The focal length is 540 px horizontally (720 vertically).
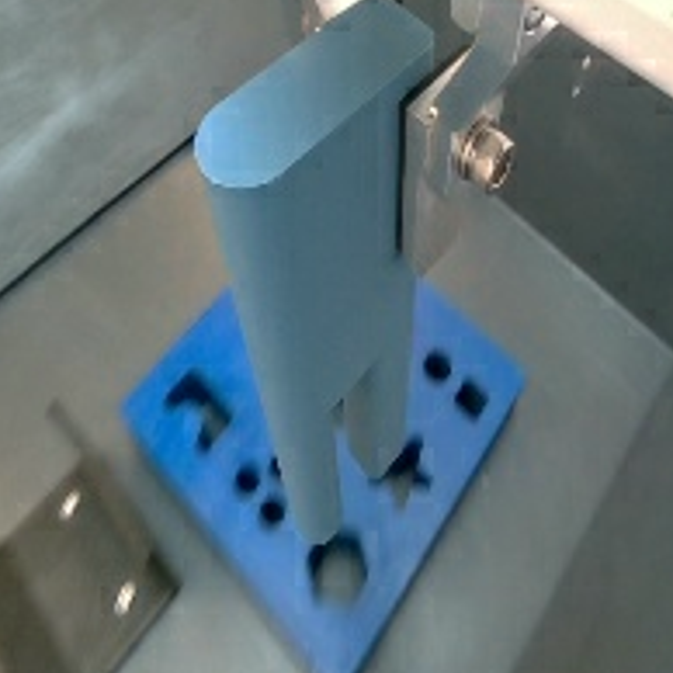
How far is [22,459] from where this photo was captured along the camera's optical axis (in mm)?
465

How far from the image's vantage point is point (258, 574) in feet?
1.231

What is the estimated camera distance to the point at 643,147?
44.2 centimetres

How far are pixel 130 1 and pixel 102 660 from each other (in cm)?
47.0

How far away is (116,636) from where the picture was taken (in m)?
0.404

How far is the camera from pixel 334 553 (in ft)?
1.388

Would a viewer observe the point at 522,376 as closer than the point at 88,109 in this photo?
Yes

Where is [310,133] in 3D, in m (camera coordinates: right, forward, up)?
(-0.005, 0.108, 0.031)

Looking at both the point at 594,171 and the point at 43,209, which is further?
the point at 43,209

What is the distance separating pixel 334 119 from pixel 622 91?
1.402 ft

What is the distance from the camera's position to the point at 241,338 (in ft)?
1.467

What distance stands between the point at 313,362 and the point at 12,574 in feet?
1.234

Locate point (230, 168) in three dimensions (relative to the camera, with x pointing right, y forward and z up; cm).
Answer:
(-2.1, 10.6, 2.5)

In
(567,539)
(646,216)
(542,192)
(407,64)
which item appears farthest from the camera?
(542,192)

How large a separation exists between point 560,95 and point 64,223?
0.486 m

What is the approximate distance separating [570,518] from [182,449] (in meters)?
0.309

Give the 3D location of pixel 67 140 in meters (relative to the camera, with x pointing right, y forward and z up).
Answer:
(-0.266, 0.544, 0.146)

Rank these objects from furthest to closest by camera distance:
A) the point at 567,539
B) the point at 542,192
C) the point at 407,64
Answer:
1. the point at 542,192
2. the point at 567,539
3. the point at 407,64

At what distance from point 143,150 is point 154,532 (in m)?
0.304

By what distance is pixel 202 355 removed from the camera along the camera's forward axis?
44.2 cm

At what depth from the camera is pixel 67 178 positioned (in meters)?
0.545

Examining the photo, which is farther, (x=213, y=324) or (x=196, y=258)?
(x=196, y=258)

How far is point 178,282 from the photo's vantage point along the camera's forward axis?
20.90 inches
